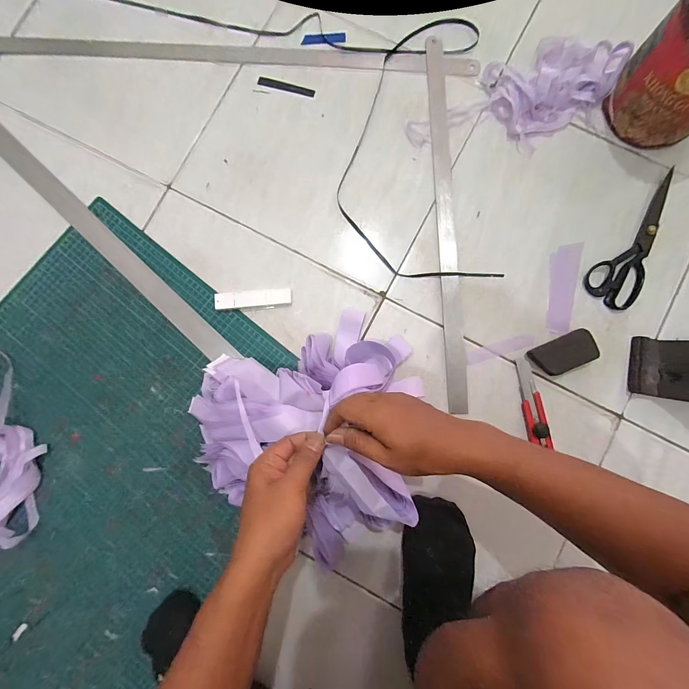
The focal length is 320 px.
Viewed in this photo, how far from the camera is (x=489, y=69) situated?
53.1cm

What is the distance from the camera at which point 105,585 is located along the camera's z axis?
47.0 centimetres

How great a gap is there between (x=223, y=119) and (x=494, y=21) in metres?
0.48

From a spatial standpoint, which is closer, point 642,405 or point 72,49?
point 642,405

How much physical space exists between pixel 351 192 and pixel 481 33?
342 mm

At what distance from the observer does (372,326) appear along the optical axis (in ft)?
1.65

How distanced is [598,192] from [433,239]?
10.62 inches

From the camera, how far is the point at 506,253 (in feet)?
1.65

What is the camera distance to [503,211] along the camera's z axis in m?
0.51

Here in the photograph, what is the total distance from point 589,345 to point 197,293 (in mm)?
598

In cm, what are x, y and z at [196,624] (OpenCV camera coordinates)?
(-11.5, 21.8, 24.5)

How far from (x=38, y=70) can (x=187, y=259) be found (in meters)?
0.44

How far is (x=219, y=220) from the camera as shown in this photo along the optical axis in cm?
52.1

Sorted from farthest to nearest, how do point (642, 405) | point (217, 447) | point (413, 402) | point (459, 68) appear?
1. point (459, 68)
2. point (642, 405)
3. point (217, 447)
4. point (413, 402)

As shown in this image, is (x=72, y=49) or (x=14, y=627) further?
(x=72, y=49)

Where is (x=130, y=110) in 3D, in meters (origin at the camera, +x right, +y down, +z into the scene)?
(-0.364, -0.398, 0.549)

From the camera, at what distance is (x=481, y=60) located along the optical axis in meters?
0.53

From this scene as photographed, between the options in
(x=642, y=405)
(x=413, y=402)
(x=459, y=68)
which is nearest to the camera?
(x=413, y=402)

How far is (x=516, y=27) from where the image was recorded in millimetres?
533

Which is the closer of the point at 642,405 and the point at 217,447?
the point at 217,447

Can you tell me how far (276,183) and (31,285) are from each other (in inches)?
16.62

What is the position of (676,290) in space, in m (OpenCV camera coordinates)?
(0.513, -0.083, 0.491)

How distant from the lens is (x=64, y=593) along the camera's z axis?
1.556 feet
